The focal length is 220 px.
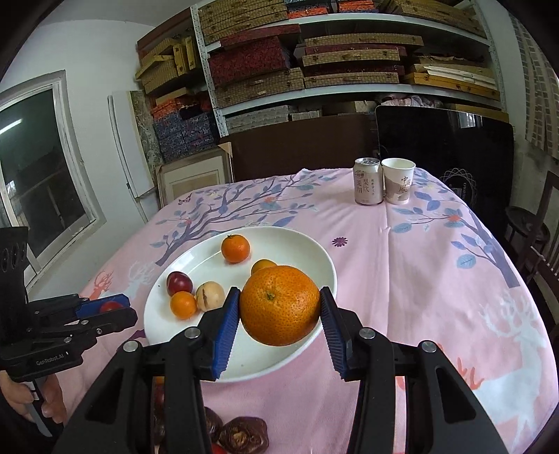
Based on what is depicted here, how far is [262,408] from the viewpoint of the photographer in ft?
0.50

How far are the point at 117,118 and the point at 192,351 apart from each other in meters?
1.67

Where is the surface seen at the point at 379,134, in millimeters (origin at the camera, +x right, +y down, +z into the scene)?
(497, -524, 915)

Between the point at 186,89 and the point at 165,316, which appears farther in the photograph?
the point at 186,89

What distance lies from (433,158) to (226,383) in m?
1.24

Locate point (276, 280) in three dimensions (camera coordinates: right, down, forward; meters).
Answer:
(-0.002, 0.022, 0.109)

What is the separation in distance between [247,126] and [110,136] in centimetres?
96.9

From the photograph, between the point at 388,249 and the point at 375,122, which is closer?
the point at 388,249

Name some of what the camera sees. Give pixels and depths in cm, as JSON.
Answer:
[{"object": "paper cup", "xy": [398, 185], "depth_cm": 37.1}]

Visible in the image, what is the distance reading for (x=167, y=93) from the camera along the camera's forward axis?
125.8 cm

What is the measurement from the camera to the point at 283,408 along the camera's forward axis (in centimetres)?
15.0

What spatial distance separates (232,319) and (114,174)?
5.104 feet

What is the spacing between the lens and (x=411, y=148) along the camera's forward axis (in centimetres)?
89.0

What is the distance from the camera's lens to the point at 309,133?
3.554ft

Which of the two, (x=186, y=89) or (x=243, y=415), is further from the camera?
(x=186, y=89)

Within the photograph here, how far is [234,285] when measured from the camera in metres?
0.30

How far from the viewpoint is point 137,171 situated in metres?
1.26

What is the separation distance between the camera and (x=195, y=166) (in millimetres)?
1283
